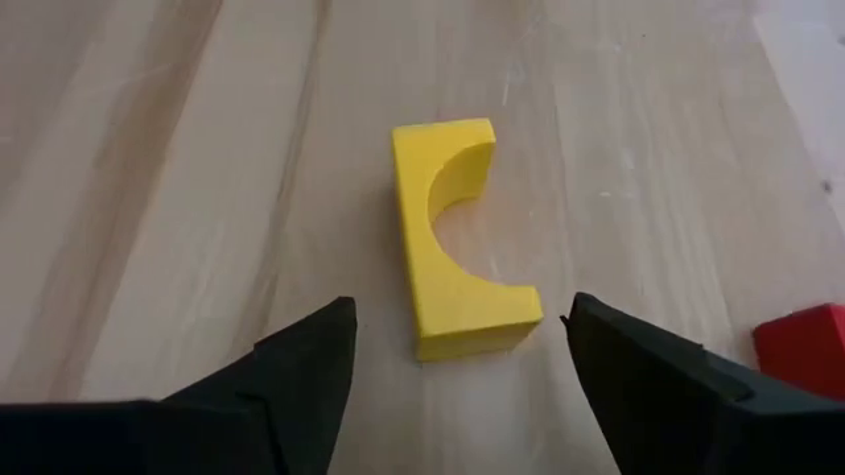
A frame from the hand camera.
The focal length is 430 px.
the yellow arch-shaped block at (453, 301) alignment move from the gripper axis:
Left by 0.2 inches and up by 0.3 inches.
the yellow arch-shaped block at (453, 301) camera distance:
3.9 inches.
